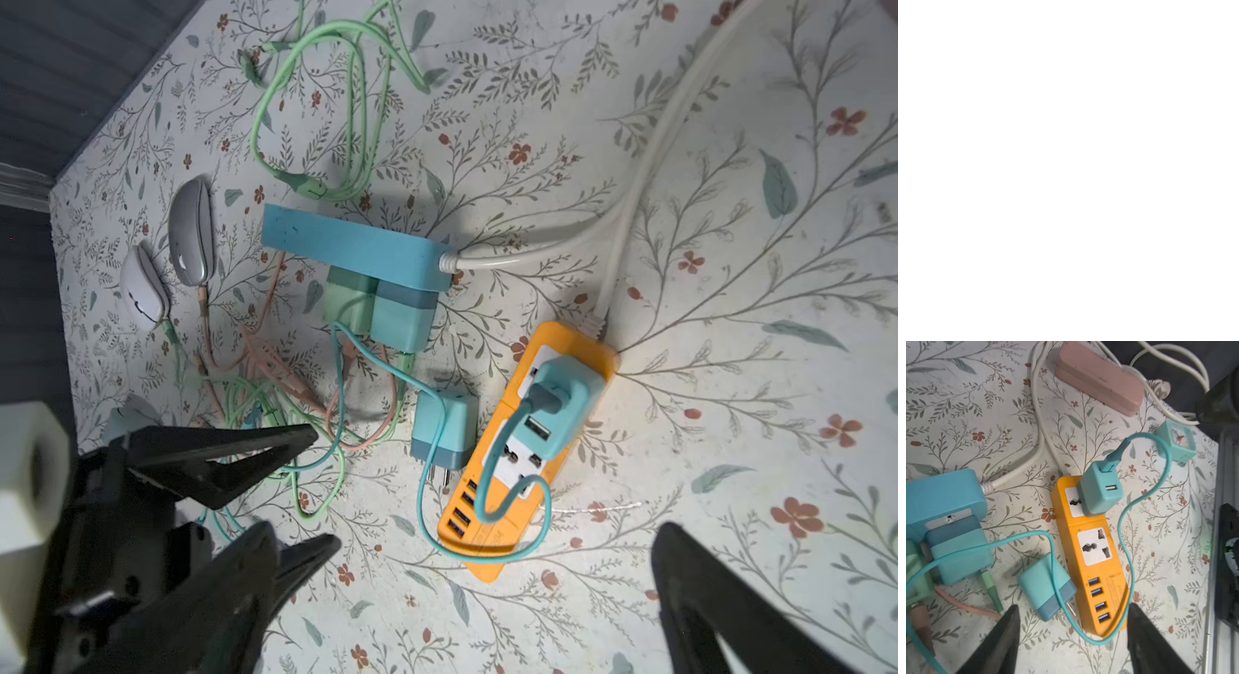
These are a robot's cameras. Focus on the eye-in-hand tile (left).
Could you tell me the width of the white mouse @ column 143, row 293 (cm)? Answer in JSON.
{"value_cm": 4.8}

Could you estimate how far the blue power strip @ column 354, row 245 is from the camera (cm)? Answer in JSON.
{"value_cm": 25.9}

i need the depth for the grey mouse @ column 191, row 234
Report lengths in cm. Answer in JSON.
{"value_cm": 40.0}

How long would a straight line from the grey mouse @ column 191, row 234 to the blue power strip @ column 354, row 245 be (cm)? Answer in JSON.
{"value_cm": 26.0}

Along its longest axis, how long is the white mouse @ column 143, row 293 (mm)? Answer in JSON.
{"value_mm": 101}

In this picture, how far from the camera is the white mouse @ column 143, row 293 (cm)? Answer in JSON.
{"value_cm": 44.7}

